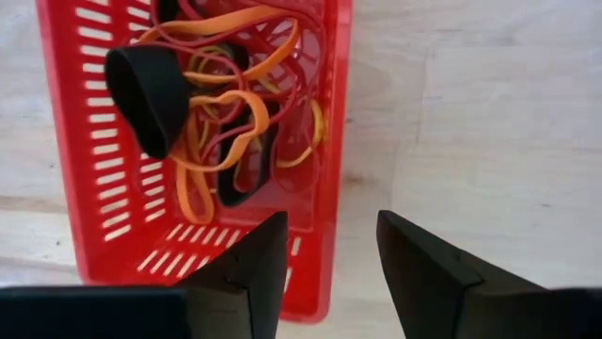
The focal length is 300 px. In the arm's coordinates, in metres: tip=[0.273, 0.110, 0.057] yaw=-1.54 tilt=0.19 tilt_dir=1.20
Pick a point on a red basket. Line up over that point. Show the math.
Red basket: at (80, 193)
Where the gripper would land: (333, 218)
Error right in the picture: about -0.109 m
Error up in the picture: about 0.002 m
Picture right, in the arm's axes = (cos(yaw), sin(yaw)) = (cos(-1.54), sin(-1.54)) = (0.031, -1.000)
Picture up, in the arm's axes = (-sin(yaw), cos(yaw)) = (1.000, 0.031)
Move = error right * picture right + error up * picture up = -0.109 * (0.031, -1.000) + 0.002 * (1.000, 0.031) = (-0.001, 0.109) m
New position = tip + move = (0.273, 0.110) + (-0.001, 0.109) = (0.272, 0.219) m
Length of the move = sqrt((-0.001)^2 + 0.109^2) = 0.109 m
Lined up already (within 0.02 m)? 0.109 >= 0.02, so no
